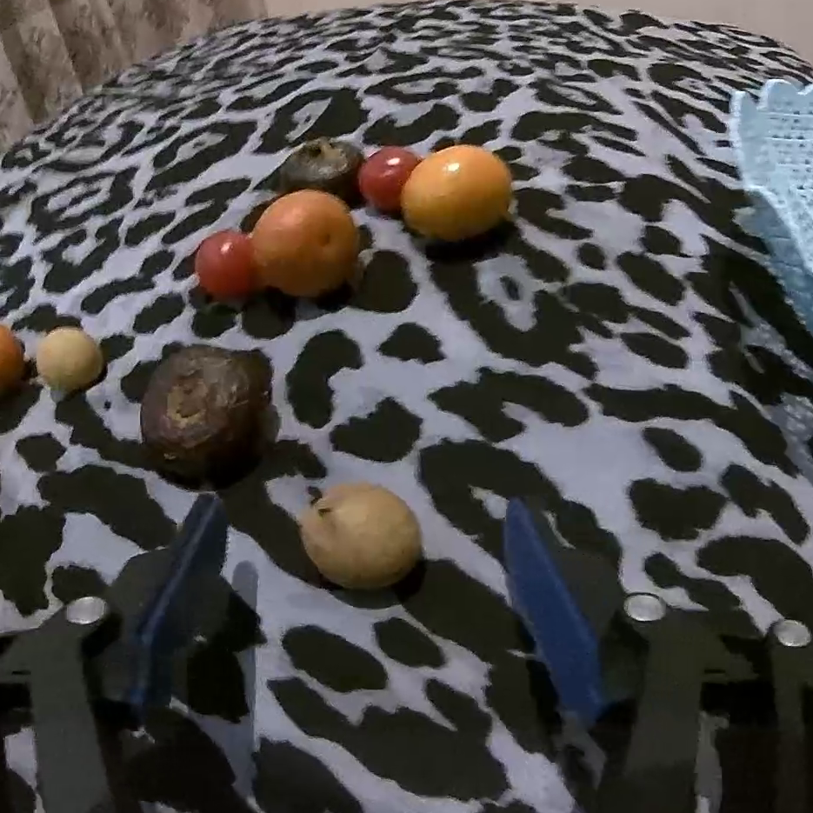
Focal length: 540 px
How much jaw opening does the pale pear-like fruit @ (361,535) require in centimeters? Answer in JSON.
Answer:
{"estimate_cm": 2.6}
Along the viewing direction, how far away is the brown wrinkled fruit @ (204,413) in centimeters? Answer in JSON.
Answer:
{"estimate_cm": 14.8}
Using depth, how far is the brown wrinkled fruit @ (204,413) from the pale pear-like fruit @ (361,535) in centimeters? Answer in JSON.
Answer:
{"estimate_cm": 6.0}
